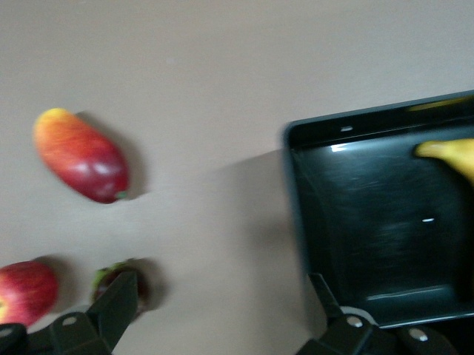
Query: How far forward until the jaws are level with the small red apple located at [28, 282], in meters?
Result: It's 0.124 meters.
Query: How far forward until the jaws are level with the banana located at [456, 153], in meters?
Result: It's 0.137 meters.
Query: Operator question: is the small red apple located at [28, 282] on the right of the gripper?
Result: no
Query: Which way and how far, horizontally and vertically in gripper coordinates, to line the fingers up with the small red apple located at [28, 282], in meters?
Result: It's 0.207 meters left and 0.054 meters down.
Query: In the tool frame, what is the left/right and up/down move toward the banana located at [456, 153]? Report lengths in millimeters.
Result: It's 234 millimeters right and 79 millimeters up.
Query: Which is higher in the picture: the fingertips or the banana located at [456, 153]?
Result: The banana located at [456, 153] is higher in the picture.
